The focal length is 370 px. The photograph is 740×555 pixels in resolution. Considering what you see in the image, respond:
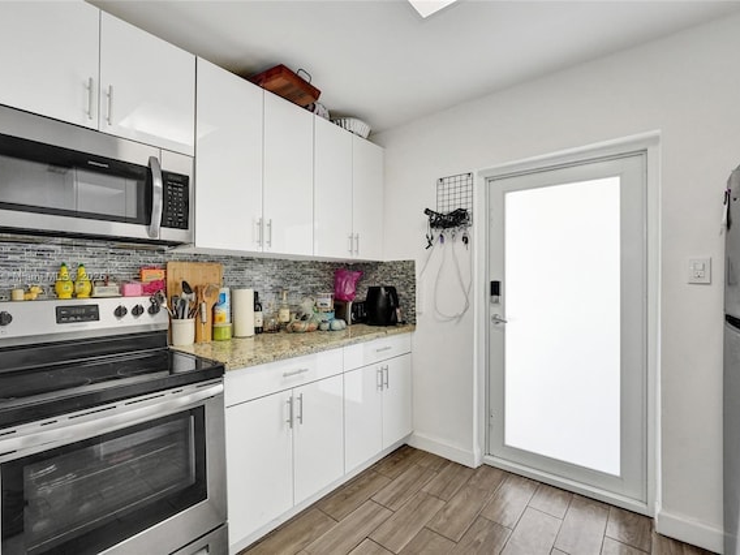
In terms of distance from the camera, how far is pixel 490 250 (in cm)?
255

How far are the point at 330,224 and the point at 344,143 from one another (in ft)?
1.93

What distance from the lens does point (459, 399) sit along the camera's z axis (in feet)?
8.38

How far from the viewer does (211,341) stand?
2000mm

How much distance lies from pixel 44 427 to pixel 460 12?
2.19m

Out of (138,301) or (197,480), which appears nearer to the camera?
(197,480)

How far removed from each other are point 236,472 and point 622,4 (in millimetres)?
2614

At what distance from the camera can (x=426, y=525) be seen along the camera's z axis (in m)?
1.89

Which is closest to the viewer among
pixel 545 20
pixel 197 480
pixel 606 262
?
pixel 197 480

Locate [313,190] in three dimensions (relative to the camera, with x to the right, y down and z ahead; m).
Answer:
(-0.36, -0.54, 2.34)

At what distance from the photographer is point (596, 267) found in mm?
2184

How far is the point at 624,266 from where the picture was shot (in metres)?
2.09

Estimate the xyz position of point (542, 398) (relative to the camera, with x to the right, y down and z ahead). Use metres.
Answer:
(1.06, 0.75, 2.36)

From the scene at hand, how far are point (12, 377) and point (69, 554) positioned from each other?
0.67 meters

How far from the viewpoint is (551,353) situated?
91.5 inches

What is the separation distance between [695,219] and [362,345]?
5.85 feet

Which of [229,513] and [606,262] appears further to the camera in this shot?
[606,262]

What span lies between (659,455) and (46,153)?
3.02 metres

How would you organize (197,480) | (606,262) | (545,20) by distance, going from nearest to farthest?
(197,480), (545,20), (606,262)

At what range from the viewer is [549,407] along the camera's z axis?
233 centimetres

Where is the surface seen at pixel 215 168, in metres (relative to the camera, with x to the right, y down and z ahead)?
(-0.76, -0.54, 1.82)

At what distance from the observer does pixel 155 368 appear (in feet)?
4.88

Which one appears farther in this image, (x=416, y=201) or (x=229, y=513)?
(x=416, y=201)
